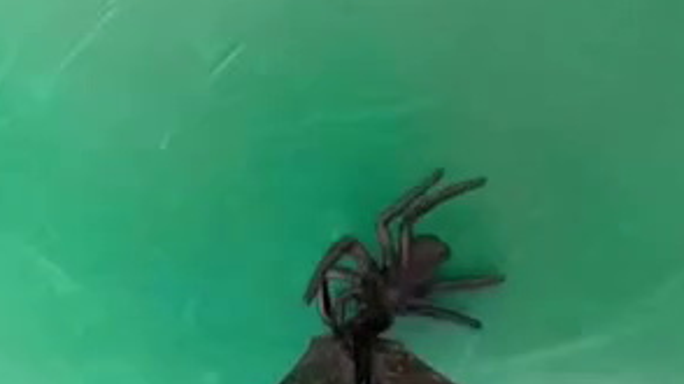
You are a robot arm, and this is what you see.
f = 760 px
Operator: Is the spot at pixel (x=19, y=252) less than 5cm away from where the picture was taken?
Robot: no
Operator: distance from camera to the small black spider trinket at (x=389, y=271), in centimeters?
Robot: 11.2
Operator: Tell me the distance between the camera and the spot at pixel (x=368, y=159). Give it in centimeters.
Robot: 11.0
